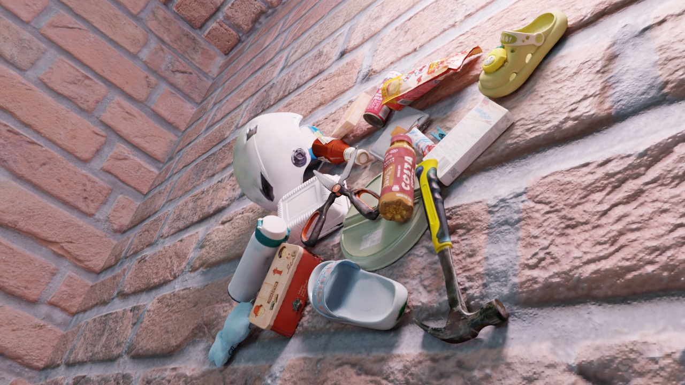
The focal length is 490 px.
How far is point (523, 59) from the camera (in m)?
0.812
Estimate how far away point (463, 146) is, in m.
0.833
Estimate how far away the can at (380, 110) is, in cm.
114.4
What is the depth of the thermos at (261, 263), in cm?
104.7
